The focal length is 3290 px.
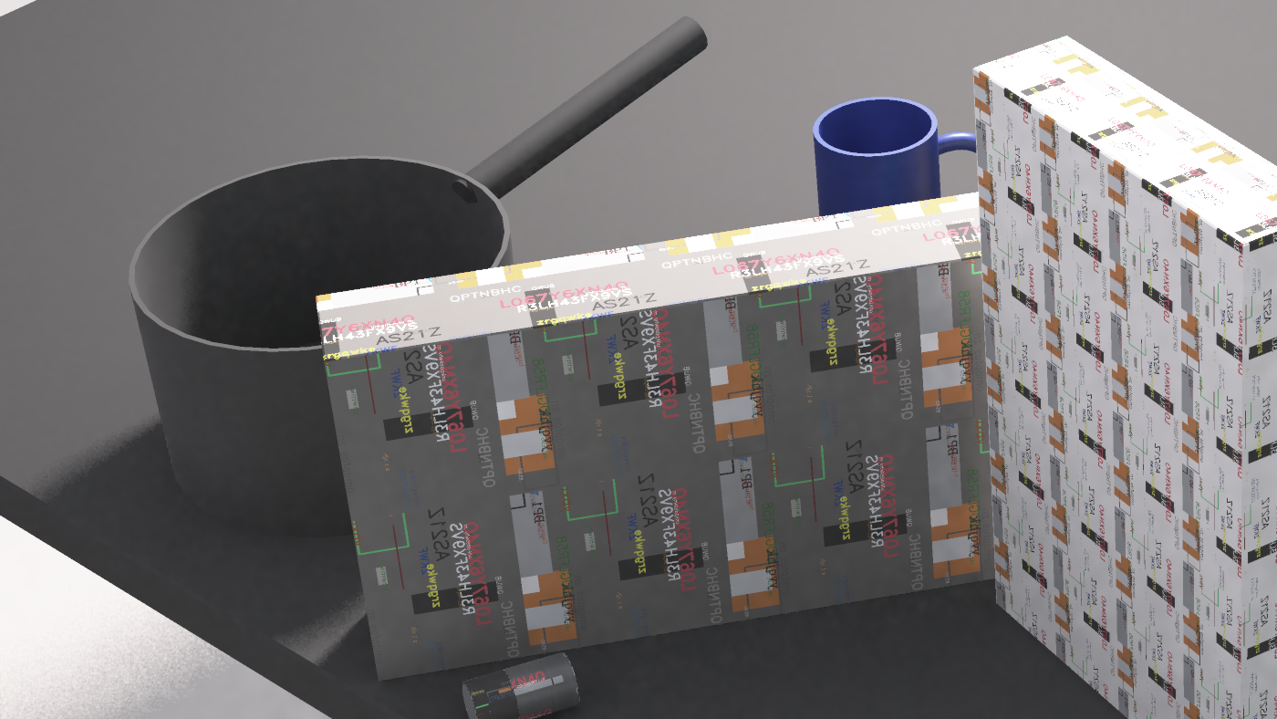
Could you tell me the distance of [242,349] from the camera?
1.636 meters

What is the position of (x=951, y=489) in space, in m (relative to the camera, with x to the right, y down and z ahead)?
(0.150, 0.062, 1.576)

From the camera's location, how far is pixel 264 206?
180.1 centimetres

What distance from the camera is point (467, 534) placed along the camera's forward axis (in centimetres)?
154.8

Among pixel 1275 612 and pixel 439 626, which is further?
pixel 439 626

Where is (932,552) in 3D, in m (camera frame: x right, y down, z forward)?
(0.143, 0.093, 1.594)

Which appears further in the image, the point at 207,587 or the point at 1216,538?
the point at 207,587

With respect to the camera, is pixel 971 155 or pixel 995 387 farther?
pixel 971 155

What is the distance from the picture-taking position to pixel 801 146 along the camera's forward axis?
1.999m

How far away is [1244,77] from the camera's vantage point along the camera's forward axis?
2.021m

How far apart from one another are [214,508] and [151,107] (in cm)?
48.5

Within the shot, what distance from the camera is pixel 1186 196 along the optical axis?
132.5 cm

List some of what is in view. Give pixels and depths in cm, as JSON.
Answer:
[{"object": "pot", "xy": [302, 249], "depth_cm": 182.1}]

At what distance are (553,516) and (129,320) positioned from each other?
441 mm

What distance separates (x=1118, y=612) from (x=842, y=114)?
1.530ft

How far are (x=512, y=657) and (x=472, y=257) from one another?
0.285 meters

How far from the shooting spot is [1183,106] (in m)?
1.997

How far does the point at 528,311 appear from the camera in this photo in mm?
1507
